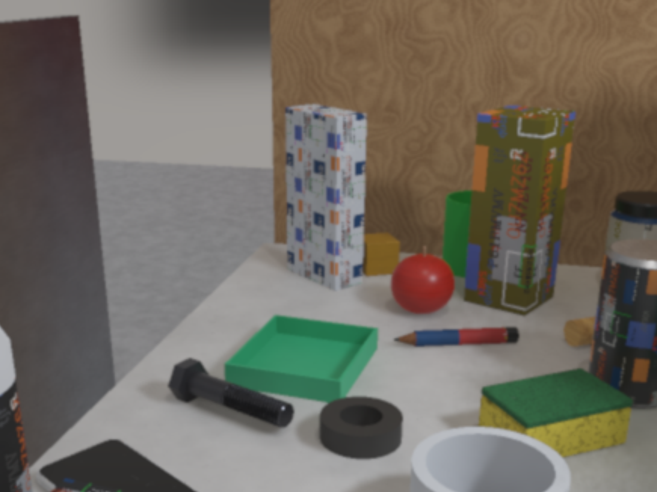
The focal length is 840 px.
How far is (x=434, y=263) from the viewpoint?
840 millimetres

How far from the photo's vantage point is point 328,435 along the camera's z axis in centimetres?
60.0

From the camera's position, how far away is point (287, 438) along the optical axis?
2.033 feet

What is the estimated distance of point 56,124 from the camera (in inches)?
40.76

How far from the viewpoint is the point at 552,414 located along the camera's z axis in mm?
586

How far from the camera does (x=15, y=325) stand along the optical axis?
0.968 m
